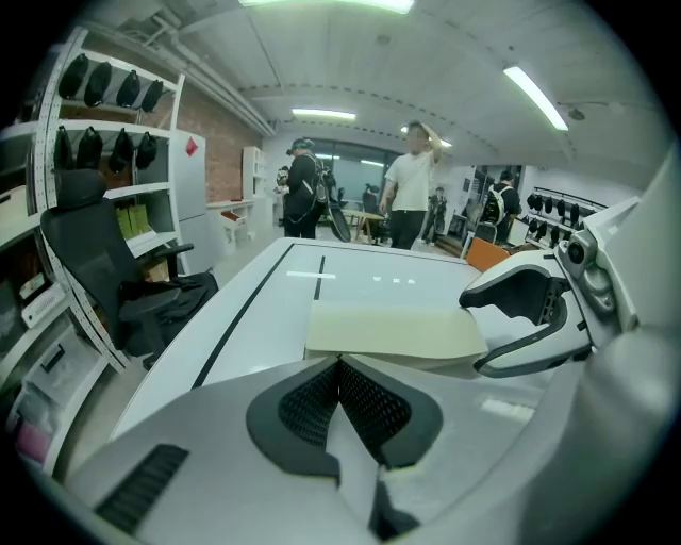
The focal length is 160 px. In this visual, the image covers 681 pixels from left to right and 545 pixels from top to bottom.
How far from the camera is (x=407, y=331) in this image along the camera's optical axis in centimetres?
11.9

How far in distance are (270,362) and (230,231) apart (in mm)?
2596

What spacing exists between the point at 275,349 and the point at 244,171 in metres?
4.111

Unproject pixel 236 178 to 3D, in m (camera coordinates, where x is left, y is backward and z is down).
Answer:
(2.126, -2.757, -1.992)

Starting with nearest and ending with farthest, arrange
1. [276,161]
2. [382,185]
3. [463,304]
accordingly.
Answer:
[463,304] < [276,161] < [382,185]

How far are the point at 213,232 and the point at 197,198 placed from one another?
2.323ft

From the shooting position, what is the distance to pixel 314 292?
21.0 cm

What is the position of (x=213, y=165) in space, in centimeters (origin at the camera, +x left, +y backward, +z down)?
(207.3, -196.7, -179.1)

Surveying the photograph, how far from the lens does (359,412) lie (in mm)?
78

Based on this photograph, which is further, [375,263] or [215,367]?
[375,263]

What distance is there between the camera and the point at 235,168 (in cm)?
264.4

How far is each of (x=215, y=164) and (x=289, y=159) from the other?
2191mm

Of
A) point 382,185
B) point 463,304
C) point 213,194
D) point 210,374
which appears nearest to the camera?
point 210,374

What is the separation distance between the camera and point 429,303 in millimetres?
210

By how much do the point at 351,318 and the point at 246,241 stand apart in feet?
10.240

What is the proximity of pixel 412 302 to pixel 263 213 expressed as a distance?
3712mm

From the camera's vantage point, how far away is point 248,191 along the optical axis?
3129mm

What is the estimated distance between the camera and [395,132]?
322.0cm

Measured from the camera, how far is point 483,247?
35.8 cm

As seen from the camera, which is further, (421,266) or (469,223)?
(469,223)

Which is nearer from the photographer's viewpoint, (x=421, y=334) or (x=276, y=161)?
(x=421, y=334)

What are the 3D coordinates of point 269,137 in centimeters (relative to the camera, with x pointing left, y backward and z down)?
(181.1, -332.3, -359.4)

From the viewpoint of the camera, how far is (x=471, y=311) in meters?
0.199
